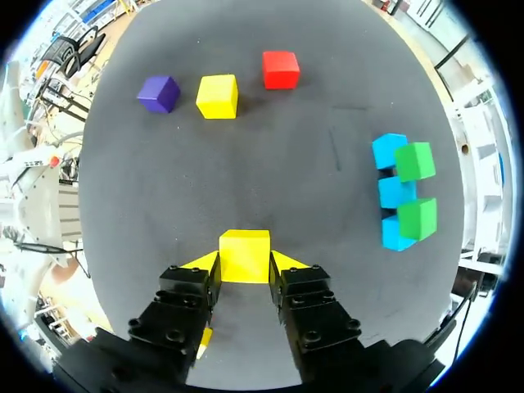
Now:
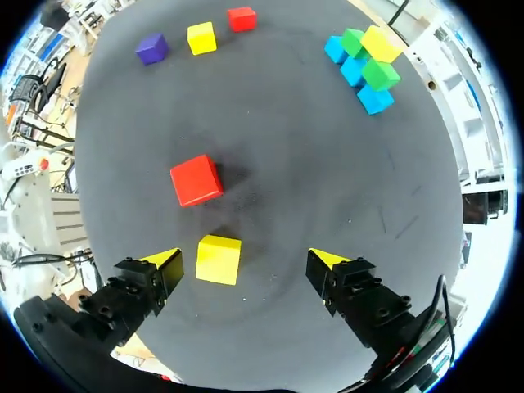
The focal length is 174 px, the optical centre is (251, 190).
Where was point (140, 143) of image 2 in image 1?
[137, 221]
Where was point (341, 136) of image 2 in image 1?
[338, 273]
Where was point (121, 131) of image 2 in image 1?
[120, 194]
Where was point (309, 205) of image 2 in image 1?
[278, 324]
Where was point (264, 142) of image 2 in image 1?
hidden
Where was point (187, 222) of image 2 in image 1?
hidden
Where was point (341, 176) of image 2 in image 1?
hidden
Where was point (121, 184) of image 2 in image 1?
[120, 249]
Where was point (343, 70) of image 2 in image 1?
[382, 186]
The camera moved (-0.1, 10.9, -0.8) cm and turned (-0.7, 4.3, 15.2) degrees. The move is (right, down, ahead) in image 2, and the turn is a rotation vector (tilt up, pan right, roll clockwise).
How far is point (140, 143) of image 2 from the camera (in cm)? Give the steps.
In image 1: (137, 221)
Lens distortion: too large to triangulate
Depth ~ 14.8 cm
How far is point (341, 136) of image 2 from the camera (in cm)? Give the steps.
In image 1: (338, 273)
Lens distortion: too large to triangulate
Depth ~ 15.2 cm
